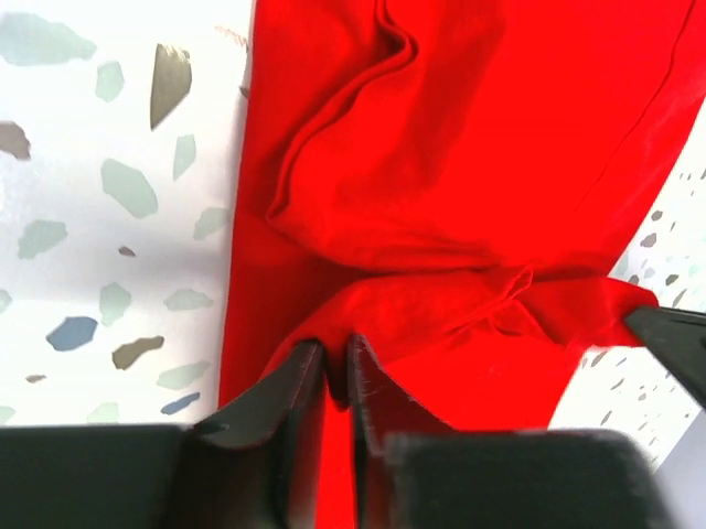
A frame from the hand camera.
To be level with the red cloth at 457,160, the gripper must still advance 6.9cm.
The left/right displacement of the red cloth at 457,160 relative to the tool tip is 4.8cm right.
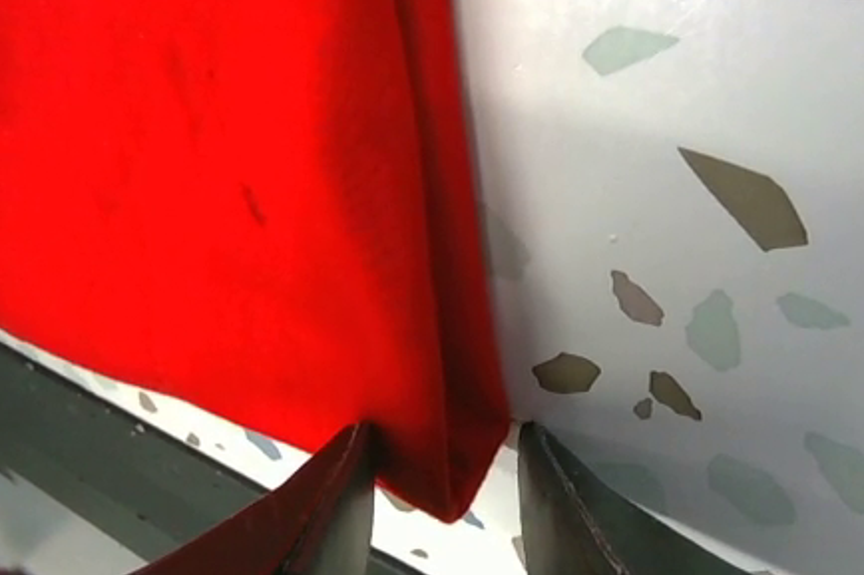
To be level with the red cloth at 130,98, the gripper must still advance 3.3cm.
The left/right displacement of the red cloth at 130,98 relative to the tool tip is 5.3cm left.
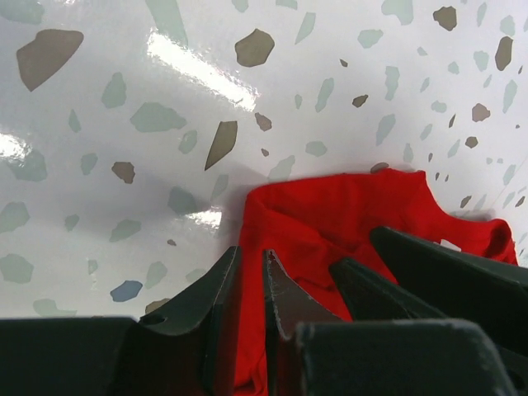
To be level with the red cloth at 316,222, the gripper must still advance 3.5cm.
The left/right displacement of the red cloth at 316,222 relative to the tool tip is 3.6cm right.
